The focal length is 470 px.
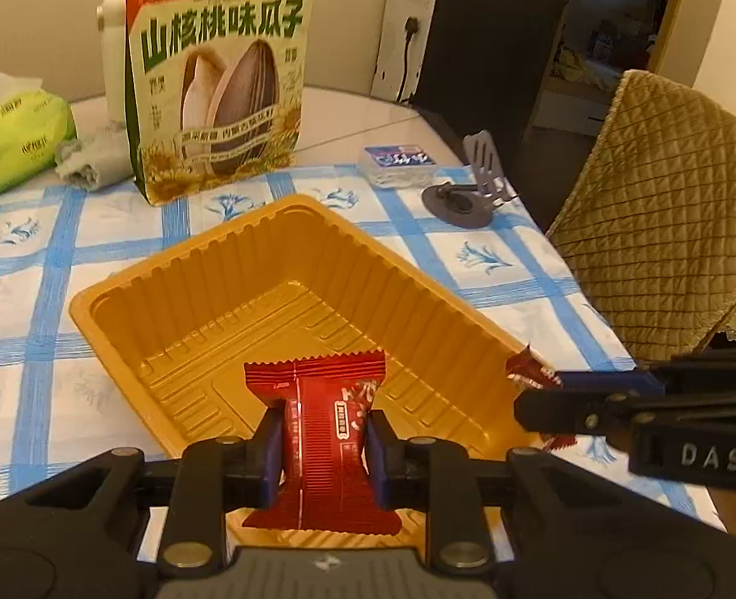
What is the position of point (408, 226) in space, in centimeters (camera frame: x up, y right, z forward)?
(7.7, 4.3, 50.0)

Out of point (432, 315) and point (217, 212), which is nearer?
point (432, 315)

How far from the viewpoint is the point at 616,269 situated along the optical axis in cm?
82.4

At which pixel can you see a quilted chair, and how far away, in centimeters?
(680, 234), 68.9 centimeters

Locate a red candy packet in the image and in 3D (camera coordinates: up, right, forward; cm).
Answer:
(323,441), at (-4.2, -1.3, 13.5)

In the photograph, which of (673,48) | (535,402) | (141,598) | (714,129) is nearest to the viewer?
(141,598)

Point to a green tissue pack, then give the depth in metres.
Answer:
(19,138), 0.420 metres

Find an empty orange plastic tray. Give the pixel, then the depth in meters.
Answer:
(187, 309), 0.332 meters

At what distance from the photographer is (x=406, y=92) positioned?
3.063 ft

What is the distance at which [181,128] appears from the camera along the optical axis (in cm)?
41.0

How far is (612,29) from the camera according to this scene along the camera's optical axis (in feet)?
11.105

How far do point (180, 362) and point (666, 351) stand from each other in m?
0.794

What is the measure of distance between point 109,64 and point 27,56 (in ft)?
2.133

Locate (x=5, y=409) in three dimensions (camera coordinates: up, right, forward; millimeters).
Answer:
(-80, -260, 260)

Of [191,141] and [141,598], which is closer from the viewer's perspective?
[141,598]

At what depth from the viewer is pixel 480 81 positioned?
2.946 ft

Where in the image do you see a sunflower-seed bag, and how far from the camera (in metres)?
[218, 87], 0.411 metres

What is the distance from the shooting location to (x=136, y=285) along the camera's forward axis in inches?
11.45

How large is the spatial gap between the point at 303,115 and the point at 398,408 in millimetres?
498

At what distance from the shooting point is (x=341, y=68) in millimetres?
1122

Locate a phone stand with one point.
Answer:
(471,194)

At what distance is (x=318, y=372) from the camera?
0.154 m

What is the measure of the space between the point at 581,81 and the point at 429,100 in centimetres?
263.0
